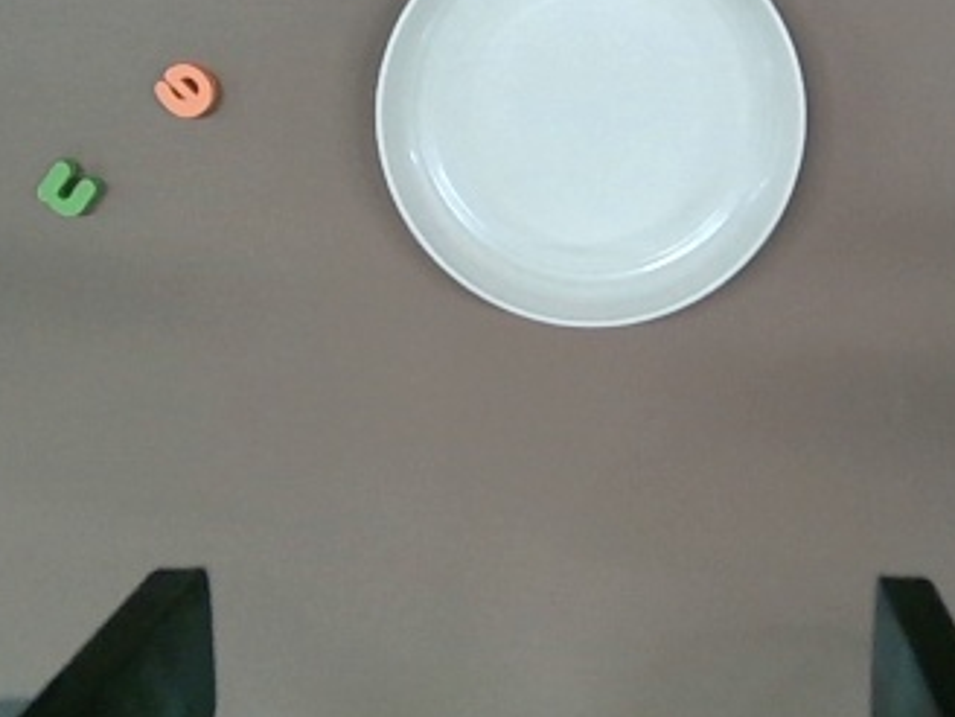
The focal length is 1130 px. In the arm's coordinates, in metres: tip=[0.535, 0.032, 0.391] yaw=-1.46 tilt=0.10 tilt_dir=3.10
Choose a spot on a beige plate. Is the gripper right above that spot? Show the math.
Beige plate: at (592, 118)
Where the gripper would land: (608, 142)
Gap right in the image ≈ -0.007 m
Gap up in the image ≈ 0.012 m
Image right, in the arm's axes = (cos(yaw), sin(yaw)) = (cos(-1.46), sin(-1.46)) = (0.111, -0.994)
Image up, in the arm's axes = (-sin(yaw), cos(yaw)) = (0.994, 0.111)
Move = gap right · image right + gap up · image up = -0.007 · (0.111, -0.994) + 0.012 · (0.994, 0.111) = (0.011, 0.008) m
Goal = tip + move = (0.535, 0.032) + (0.011, 0.008) = (0.546, 0.040) m
Length of the move = √(0.011² + 0.008²) = 0.014 m
Lined up (within 0.02 m)? 0.014 < 0.02, so yes
